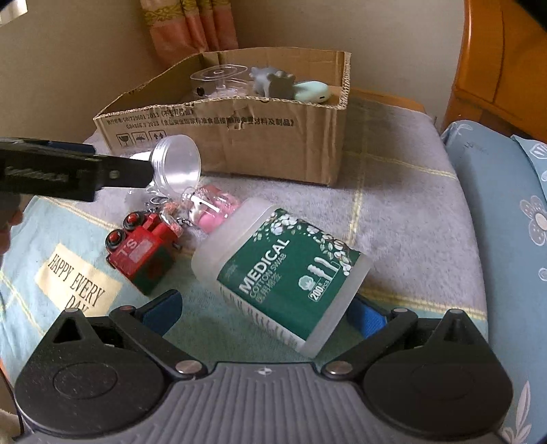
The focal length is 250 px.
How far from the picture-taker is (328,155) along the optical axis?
0.185 metres

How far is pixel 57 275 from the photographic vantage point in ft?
0.609

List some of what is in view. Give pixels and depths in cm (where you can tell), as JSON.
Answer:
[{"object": "clear jar", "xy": [178, 164]}, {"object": "bed", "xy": [403, 191], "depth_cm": 20.4}, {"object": "pale green case", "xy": [313, 91], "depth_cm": 27.3}, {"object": "cotton swab tub", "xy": [287, 270], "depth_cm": 11.7}, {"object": "red toy truck", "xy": [144, 249], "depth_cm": 15.9}, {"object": "pink trinket", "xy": [215, 208], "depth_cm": 18.0}]

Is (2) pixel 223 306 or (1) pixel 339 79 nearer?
(2) pixel 223 306

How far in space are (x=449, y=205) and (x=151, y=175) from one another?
252 mm

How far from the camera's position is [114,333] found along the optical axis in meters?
0.075

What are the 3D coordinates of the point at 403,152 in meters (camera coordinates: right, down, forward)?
(0.152, -0.090, 0.240)

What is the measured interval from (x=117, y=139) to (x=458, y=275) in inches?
13.16

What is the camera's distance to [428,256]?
16.2 centimetres

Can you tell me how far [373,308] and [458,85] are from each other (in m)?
0.725

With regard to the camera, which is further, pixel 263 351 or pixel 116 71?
pixel 116 71

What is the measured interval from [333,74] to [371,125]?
0.402 feet

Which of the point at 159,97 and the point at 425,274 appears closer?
the point at 425,274

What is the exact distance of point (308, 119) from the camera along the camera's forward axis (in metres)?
0.165

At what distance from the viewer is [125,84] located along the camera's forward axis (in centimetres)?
54.5

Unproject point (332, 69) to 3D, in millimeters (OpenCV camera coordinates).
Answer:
(104, -252, 320)

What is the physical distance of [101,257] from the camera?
0.193 metres

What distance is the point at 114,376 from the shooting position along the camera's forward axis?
4.7 cm
